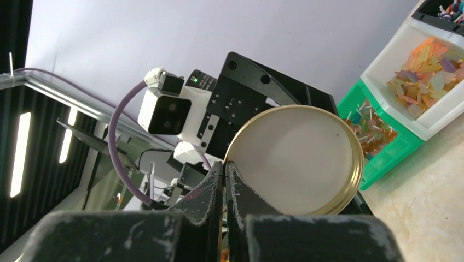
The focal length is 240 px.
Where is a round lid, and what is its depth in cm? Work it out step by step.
Position in the image: (295, 152)
Opposite edges: (254, 116), (349, 201)
Span in the image = √((349 - 254)² + (201 - 116)²) = 127 px
Real span ≈ 8.3 cm
Depth = focal length · real span / span in the image = 240 · 8.3 / 127 = 15.7 cm
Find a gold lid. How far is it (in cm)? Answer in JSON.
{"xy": [337, 204], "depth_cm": 15.3}
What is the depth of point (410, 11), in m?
0.588
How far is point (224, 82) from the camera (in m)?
0.219
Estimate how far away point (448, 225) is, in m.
0.276
